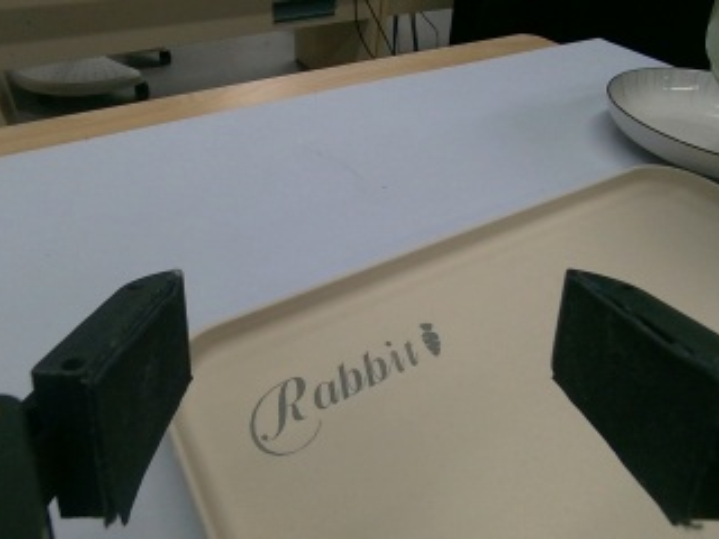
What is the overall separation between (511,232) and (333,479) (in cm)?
19.0

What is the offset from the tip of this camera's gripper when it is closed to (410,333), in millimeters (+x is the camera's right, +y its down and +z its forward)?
(24, 24, 129)

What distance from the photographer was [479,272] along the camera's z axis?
28.1 centimetres

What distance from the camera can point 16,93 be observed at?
1.585 m

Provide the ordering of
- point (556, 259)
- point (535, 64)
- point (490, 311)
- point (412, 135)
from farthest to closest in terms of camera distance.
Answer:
point (535, 64), point (412, 135), point (556, 259), point (490, 311)

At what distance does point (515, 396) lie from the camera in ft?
0.728

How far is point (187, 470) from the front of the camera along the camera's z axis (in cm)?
17.4

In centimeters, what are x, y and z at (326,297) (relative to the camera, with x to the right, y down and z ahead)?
(-1.7, 1.5, 25.3)

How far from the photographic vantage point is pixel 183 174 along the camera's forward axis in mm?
336

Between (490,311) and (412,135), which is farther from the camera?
(412,135)

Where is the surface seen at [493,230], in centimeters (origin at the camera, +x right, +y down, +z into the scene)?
(8.0, -2.4, 30.3)

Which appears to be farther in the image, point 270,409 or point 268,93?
point 268,93

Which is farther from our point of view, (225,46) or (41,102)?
(225,46)

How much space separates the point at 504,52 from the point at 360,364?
511 millimetres

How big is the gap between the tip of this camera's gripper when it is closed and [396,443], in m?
0.108

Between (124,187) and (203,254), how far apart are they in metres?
0.095

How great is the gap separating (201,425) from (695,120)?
0.483 meters

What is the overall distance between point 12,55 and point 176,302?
139.9cm

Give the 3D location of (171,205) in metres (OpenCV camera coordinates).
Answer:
(-0.122, -0.042, 0.307)

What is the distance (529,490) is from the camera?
191mm

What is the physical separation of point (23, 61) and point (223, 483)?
1358 millimetres

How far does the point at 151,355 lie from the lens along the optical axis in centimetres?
7.7

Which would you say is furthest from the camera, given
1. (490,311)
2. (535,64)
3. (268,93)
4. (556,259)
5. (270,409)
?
(535,64)

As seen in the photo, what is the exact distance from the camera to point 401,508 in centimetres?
18.1

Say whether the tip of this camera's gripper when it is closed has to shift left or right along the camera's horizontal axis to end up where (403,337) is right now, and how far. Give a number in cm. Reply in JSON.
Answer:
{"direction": "right", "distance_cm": 2.1}

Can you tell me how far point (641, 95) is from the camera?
451 millimetres

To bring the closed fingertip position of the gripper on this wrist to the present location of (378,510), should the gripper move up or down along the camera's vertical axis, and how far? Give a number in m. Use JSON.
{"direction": "down", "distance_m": 0.081}
